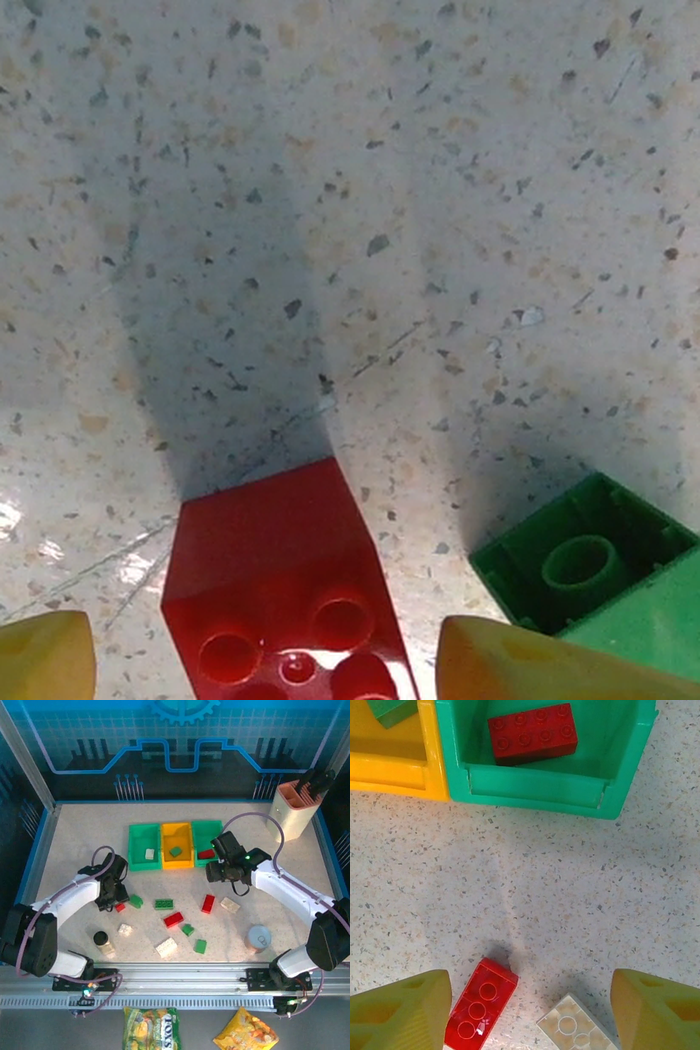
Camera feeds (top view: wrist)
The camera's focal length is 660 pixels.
Query: Looking at the image, how far left or right of the fingertips is the green brick located at 613,586? [cm] Round it. Return JSON. Use signs: + is right.
Result: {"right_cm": 6}
Query: Moving forward 3 centimeters along where it's aimed, does the hand stay short of the green brick located at 613,586? Return JSON.
Result: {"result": false}
